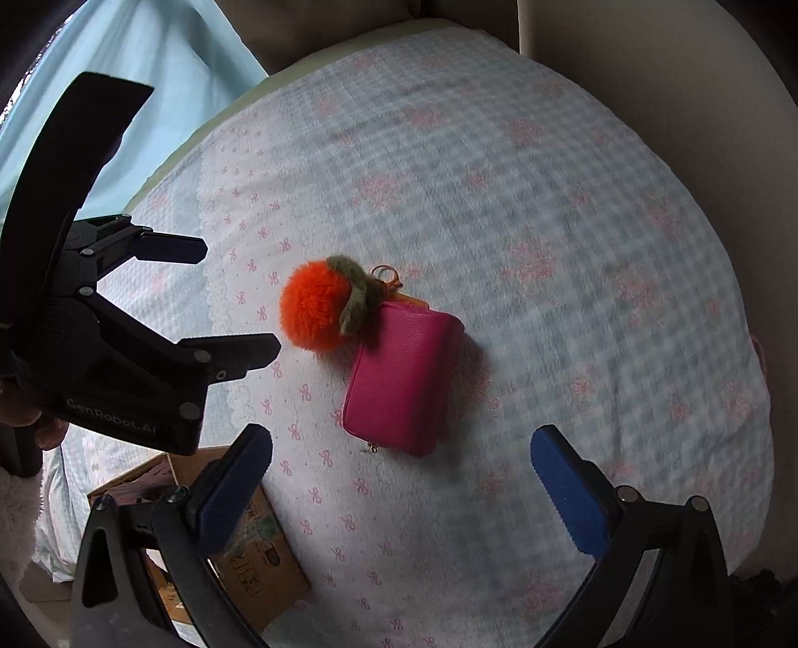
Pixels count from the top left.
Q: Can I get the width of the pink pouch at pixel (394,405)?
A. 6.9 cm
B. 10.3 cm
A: A. 6.9 cm
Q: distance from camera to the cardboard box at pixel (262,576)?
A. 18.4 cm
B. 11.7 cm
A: A. 18.4 cm
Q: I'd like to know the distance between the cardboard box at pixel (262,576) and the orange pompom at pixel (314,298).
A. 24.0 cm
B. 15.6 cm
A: A. 24.0 cm
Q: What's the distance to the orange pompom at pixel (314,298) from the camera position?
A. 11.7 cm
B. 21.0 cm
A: B. 21.0 cm
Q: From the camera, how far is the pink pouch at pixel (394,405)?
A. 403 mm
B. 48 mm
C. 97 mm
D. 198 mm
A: D. 198 mm
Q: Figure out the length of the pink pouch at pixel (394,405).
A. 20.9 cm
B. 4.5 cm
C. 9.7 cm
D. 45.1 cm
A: C. 9.7 cm
